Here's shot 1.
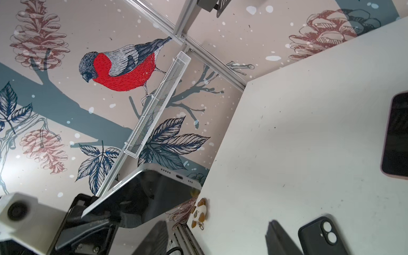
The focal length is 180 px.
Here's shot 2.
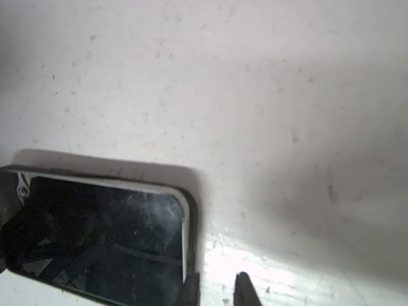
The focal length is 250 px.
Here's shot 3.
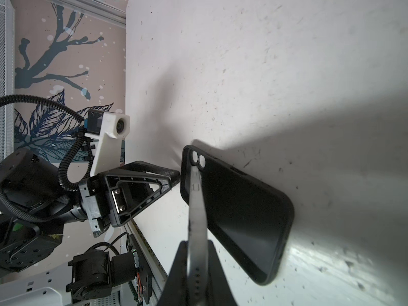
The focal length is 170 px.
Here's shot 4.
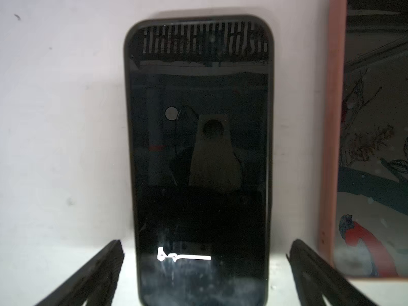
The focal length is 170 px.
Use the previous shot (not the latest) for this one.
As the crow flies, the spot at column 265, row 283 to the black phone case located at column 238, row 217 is 49 mm.
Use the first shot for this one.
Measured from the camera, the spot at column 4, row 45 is 659 mm away.
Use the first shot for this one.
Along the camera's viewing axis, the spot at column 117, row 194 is 189 mm out.
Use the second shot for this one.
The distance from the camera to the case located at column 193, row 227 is 145 mm.
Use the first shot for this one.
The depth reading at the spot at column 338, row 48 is 489 mm.
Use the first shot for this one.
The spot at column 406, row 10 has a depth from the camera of 362 mm.
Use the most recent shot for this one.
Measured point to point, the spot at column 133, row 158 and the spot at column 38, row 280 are 102 mm apart.
